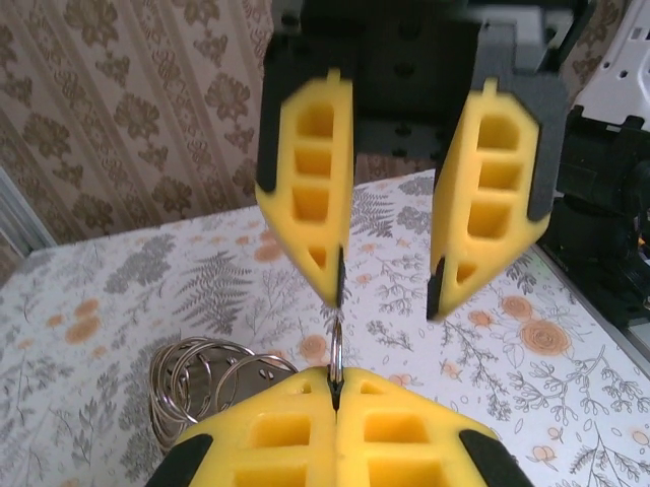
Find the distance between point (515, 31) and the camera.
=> about 109 millimeters
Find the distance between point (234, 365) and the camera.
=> about 349 millimeters
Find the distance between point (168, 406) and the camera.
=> about 327 millimeters
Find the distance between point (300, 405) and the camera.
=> about 73 millimeters
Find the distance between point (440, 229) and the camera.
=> about 121 millimeters
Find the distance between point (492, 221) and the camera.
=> about 111 millimeters
